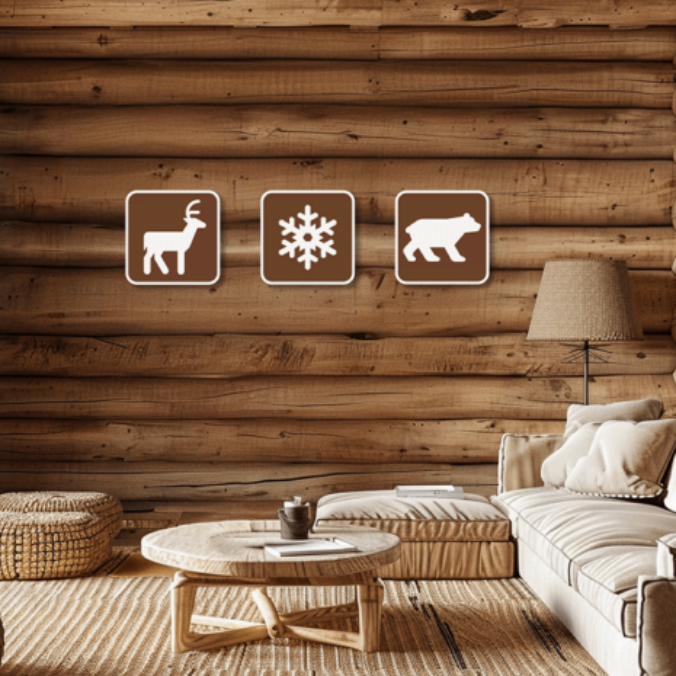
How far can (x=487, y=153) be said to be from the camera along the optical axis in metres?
5.67

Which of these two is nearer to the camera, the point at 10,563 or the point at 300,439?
the point at 10,563

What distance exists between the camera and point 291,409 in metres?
5.69

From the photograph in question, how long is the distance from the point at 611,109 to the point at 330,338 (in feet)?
7.24

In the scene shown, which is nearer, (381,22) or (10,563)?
(10,563)

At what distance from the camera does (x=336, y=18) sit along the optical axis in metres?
5.16

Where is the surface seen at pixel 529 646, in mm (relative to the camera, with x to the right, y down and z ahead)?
(700, 1126, 3447)

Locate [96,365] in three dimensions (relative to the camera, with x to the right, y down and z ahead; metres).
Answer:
(-1.47, 0.17, 5.62)

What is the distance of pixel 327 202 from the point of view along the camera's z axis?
5.63m

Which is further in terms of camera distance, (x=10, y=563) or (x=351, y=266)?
(x=351, y=266)

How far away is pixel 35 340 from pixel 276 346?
4.82 feet

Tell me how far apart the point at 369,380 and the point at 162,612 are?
7.42 feet

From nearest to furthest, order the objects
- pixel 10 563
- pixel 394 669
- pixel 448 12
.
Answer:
1. pixel 394 669
2. pixel 10 563
3. pixel 448 12

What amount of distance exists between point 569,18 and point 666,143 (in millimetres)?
1057

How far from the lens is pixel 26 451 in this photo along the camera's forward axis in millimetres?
5635

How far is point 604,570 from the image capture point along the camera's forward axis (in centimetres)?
313

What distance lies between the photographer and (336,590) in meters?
4.18

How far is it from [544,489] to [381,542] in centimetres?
144

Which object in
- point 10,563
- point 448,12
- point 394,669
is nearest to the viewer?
point 394,669

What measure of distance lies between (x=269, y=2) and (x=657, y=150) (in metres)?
2.50

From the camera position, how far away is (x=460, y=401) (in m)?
5.72

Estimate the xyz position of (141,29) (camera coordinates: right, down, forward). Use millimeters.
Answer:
(-1189, -1868, 5564)

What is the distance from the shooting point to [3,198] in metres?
5.57
